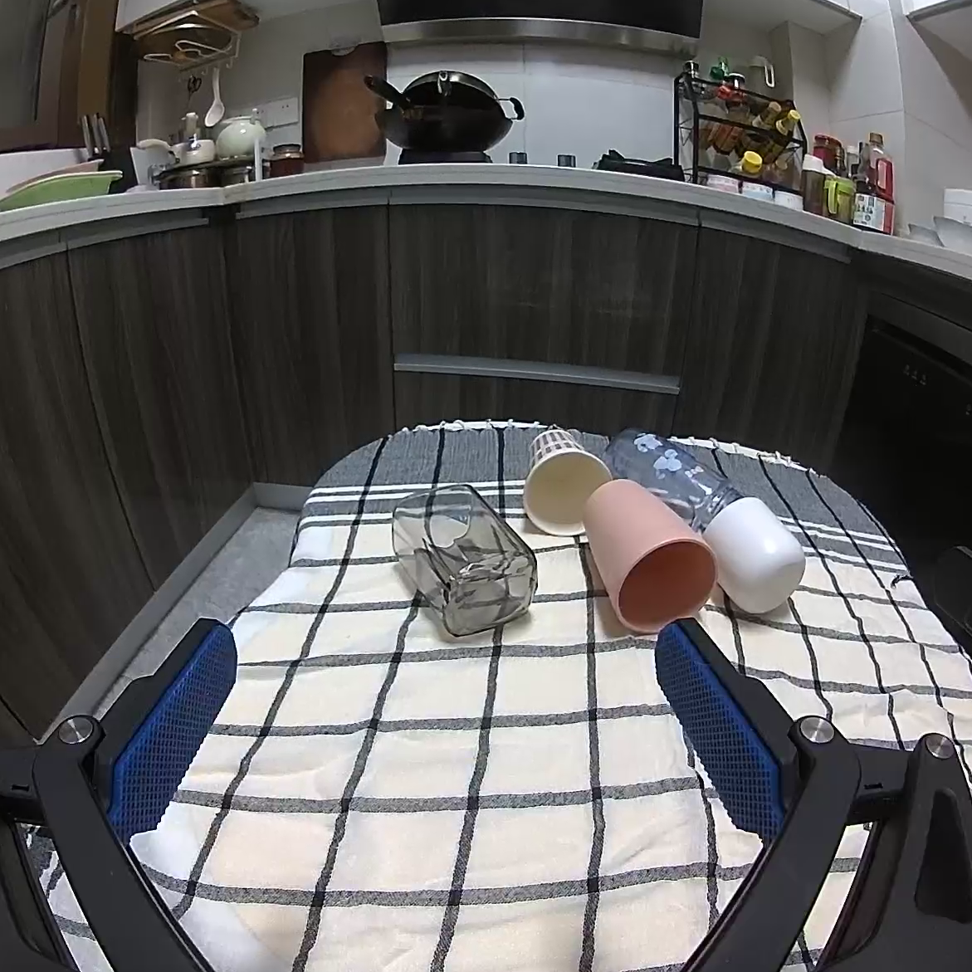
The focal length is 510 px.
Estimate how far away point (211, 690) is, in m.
0.091
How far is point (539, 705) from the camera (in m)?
0.264
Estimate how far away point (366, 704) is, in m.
0.263
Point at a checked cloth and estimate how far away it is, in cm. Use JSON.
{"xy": [398, 804], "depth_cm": 20.8}
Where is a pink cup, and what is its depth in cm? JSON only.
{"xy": [656, 568], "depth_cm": 32.9}
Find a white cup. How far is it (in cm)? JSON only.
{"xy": [564, 471], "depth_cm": 39.0}
